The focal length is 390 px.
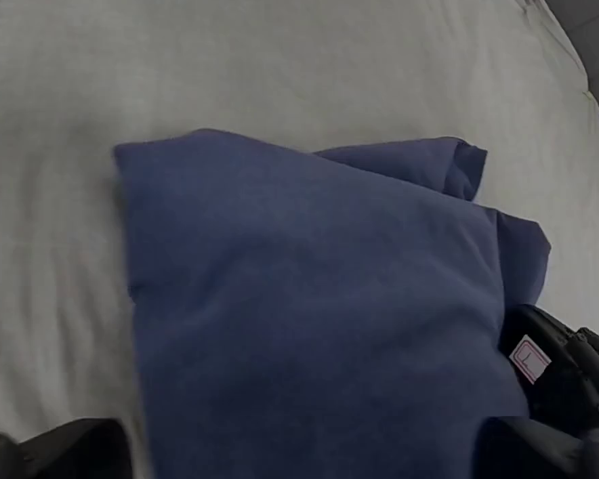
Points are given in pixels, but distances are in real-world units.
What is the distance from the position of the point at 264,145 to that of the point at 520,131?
0.34m

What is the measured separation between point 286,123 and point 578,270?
41.4 centimetres

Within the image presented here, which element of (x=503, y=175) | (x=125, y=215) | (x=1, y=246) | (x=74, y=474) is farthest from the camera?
(x=503, y=175)

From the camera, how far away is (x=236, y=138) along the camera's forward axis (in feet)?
0.43

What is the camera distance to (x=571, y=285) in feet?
1.16

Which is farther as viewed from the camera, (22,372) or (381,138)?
(381,138)

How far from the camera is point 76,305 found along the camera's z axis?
0.314ft

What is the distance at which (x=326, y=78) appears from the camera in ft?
0.60

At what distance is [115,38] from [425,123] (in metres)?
0.19

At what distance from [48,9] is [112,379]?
13.1cm

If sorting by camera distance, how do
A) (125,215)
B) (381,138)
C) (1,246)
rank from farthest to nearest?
(381,138) > (125,215) > (1,246)

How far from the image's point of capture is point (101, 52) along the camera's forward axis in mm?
116

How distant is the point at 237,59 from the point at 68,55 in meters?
0.07

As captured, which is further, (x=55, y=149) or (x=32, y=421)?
(x=55, y=149)

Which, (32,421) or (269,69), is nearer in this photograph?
(32,421)

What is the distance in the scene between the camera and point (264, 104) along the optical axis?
0.15 meters

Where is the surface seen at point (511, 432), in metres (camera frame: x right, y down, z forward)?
(0.051, 0.046, 0.075)

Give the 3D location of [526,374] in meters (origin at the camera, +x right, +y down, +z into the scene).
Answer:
(0.124, 0.074, 0.178)

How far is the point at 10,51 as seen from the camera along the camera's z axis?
0.10 m

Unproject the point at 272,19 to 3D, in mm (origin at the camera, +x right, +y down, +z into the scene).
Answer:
(-14, -110, 172)

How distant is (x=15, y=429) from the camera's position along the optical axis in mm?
75

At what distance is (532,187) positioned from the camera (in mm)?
336

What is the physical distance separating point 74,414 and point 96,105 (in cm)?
9.6
